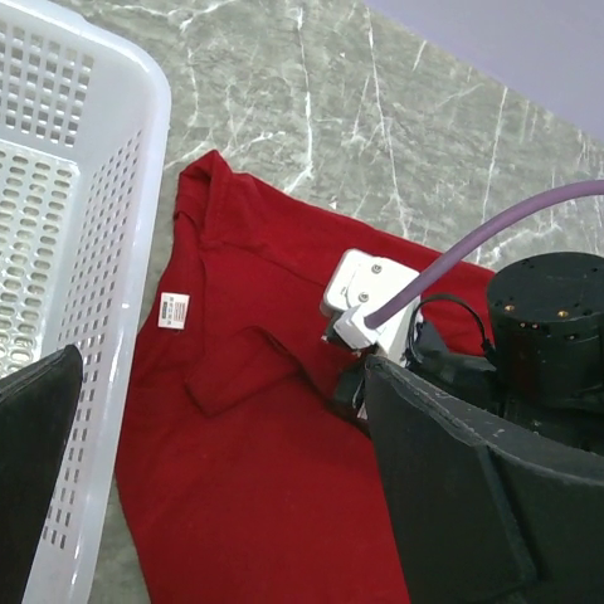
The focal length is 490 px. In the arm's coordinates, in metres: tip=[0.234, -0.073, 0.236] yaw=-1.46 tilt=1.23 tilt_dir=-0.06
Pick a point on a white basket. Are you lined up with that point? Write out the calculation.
White basket: at (4, 125)
Going straight down, the gripper lands at: (125, 402)
Offset right in the picture ≈ -0.085 m
Offset up in the picture ≈ 0.198 m
Picture right, in the arm's axes = (cos(yaw), sin(yaw)) = (cos(-1.46), sin(-1.46)) = (0.111, -0.994)
Picture up, in the arm's axes = (-sin(yaw), cos(yaw)) = (0.994, 0.111)
Move = offset right × picture right + offset up × picture up = -0.085 × (0.111, -0.994) + 0.198 × (0.994, 0.111) = (0.187, 0.106) m
New position = tip + move = (0.234, -0.073) + (0.187, 0.106) = (0.421, 0.033) m
Distance to move = √(0.187² + 0.106²) = 0.215 m
Lined up (within 0.02 m)? 0.215 ≥ 0.02, so no
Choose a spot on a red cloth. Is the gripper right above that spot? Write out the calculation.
Red cloth: at (252, 500)
Going straight down, the gripper lands at: (125, 402)
Offset right in the picture ≈ 0.128 m
Offset up in the picture ≈ -0.056 m
Picture right, in the arm's axes = (cos(yaw), sin(yaw)) = (cos(-1.46), sin(-1.46)) = (0.111, -0.994)
Picture up, in the arm's axes = (-sin(yaw), cos(yaw)) = (0.994, 0.111)
Move = offset right × picture right + offset up × picture up = 0.128 × (0.111, -0.994) + (-0.056) × (0.994, 0.111) = (-0.041, -0.133) m
New position = tip + move = (0.234, -0.073) + (-0.041, -0.133) = (0.193, -0.206) m
Distance to move = √((-0.041)² + (-0.133)²) = 0.139 m
Lined up (within 0.02 m)? 0.139 ≥ 0.02, so no
